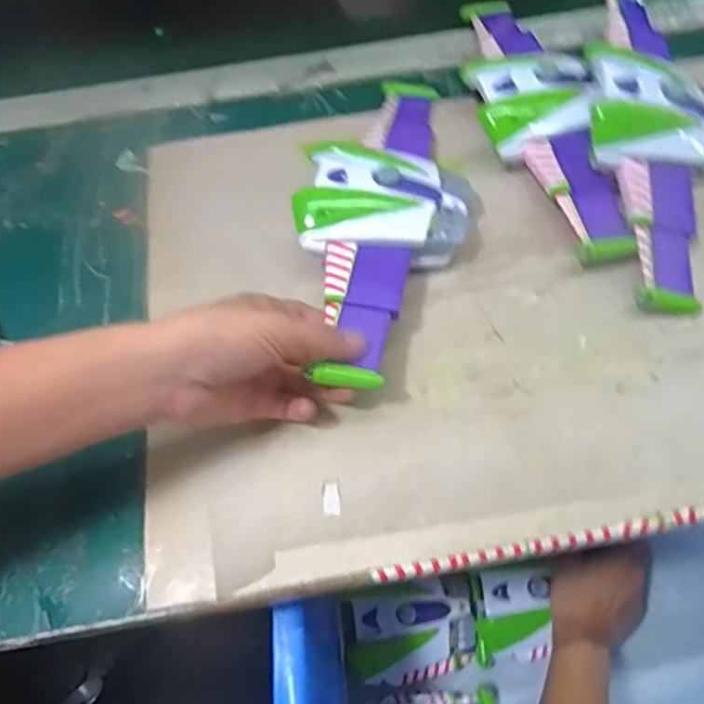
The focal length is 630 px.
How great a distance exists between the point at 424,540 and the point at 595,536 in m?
0.091

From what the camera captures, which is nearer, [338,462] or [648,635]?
[338,462]

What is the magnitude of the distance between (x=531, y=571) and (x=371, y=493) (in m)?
0.259

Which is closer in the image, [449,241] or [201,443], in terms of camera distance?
[201,443]

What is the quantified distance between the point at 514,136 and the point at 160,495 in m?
0.332

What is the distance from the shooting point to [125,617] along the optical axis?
0.323 metres

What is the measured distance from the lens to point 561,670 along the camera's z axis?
16.55 inches

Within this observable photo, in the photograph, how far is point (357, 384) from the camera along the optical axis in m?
0.334

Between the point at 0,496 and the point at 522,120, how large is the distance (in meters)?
0.409

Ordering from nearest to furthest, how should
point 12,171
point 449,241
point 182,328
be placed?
point 182,328, point 449,241, point 12,171

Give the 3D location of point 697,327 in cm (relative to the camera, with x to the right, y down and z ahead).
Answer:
(21.0, -1.5, 37.5)

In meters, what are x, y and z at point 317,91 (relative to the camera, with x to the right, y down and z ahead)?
(-0.028, -0.214, 0.526)

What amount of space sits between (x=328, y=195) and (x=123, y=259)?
157 mm

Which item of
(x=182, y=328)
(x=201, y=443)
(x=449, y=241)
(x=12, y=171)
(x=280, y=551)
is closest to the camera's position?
(x=182, y=328)

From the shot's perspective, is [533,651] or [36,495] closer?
[36,495]

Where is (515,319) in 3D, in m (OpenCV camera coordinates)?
(0.103, -0.020, 0.390)

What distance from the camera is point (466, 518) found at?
32.9 centimetres

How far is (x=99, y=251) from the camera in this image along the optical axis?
451mm

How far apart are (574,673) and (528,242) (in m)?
0.292

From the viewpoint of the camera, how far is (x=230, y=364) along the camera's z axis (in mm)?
292

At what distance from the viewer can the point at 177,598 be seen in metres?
0.325

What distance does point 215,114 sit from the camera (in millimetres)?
518

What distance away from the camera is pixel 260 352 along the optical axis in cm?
29.6
